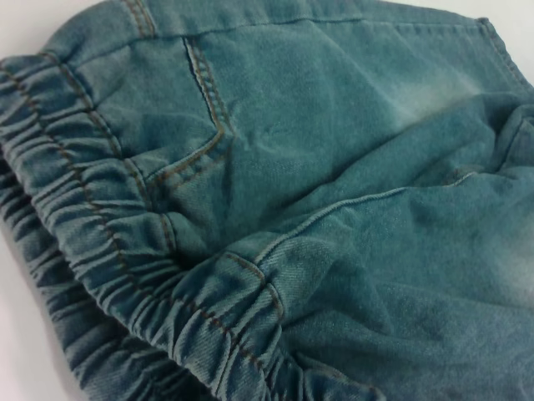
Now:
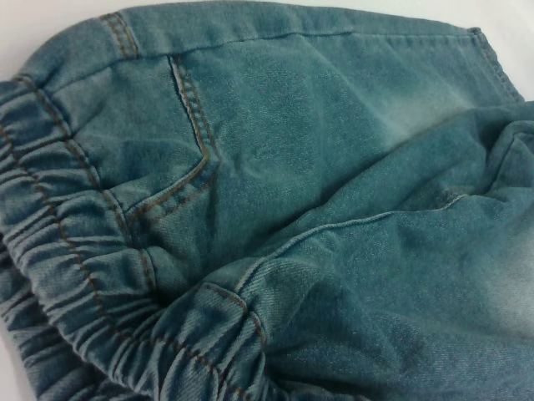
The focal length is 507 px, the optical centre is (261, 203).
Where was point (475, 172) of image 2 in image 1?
[484, 152]
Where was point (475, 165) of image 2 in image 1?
[484, 146]
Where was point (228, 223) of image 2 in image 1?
[243, 194]
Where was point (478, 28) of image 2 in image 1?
[486, 18]
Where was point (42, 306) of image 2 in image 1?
[69, 262]
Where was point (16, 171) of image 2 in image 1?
[42, 138]
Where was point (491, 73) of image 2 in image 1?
[499, 63]
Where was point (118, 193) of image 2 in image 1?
[138, 161]
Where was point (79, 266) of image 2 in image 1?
[103, 226]
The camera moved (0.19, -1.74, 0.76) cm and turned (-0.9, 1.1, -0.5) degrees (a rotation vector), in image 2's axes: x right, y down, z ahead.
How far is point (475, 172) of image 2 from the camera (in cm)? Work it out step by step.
Match in image 1: (484, 152)
Lens distortion: small
With the camera's turn undone = (484, 152) rotated by (0.9, -1.1, 0.5) degrees = (473, 146)
Shift in y = 146 - 172 = -26 px
Pixels from centre = 146 - 203 = -57 px
Depth = (focal length × move down - pixels from centre × move ahead) / shift = (507 × (-1.74) - (-57) × 0.76) / (-26) = (-882.18 - (-43.32)) / (-26) = -838.86 / (-26) = 32.3 cm
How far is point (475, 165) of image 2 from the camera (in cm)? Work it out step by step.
Match in image 1: (484, 146)
Lens distortion: small
With the camera's turn undone = (484, 146) rotated by (0.9, -1.1, 0.5) degrees = (473, 140)
Shift in y = 140 - 165 = -25 px
Pixels from centre = 140 - 203 = -63 px
Depth = (focal length × move down - pixels from centre × move ahead) / shift = (507 × (-1.74) - (-63) × 0.76) / (-25) = (-882.18 - (-47.88)) / (-25) = -834.3 / (-25) = 33.4 cm
